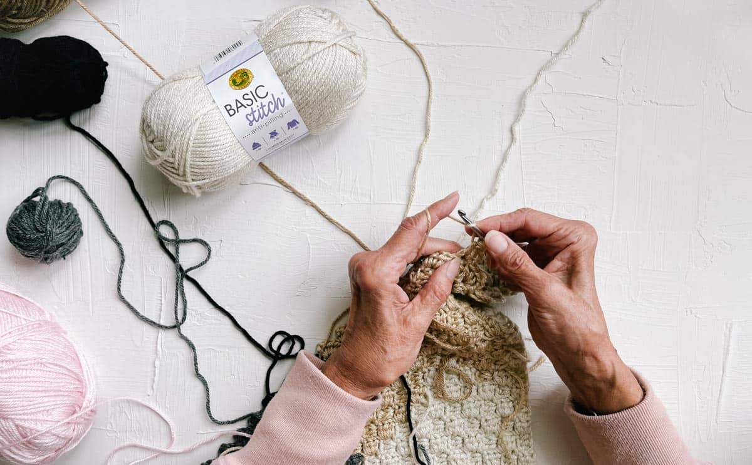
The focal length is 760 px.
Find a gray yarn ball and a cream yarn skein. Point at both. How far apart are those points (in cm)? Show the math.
Gray yarn ball: pixel (44, 229), depth ≈ 59.4 cm
Cream yarn skein: pixel (303, 76), depth ≈ 56.6 cm
Difference in the image plane ≈ 23.5 cm
Depth difference = 59.4 - 56.6 = 2.8 cm
Total distance = √(difference in the image plane² + depth difference²) = √(23.5² + 2.8²) = 23.7 cm
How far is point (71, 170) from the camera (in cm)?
62.9
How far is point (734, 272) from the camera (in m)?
0.633
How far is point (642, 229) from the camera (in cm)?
63.3
